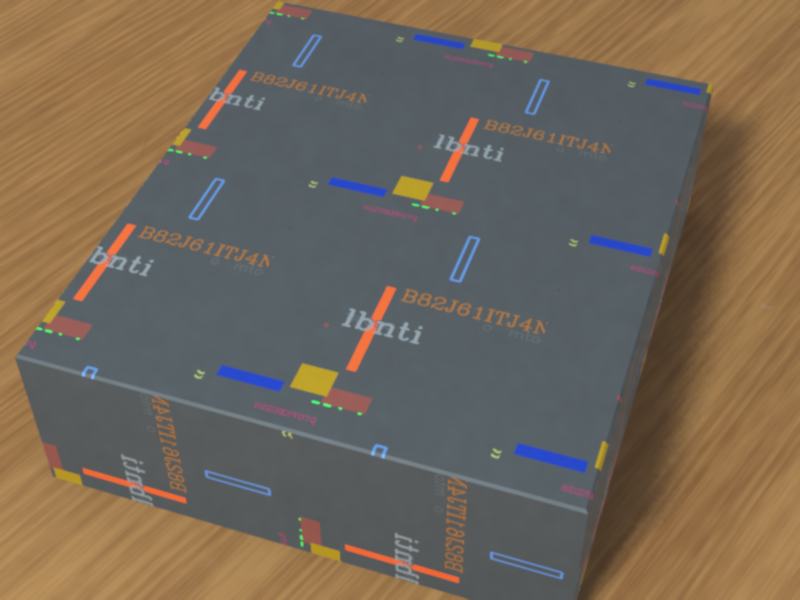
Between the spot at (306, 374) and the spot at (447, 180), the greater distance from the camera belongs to the spot at (447, 180).
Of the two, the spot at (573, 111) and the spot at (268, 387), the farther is the spot at (573, 111).
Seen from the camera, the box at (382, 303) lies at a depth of 15.5 inches.
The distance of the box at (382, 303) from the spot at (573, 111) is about 4.5 inches.
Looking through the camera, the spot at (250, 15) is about 23.9 inches away.
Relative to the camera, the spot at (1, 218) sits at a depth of 20.1 inches.
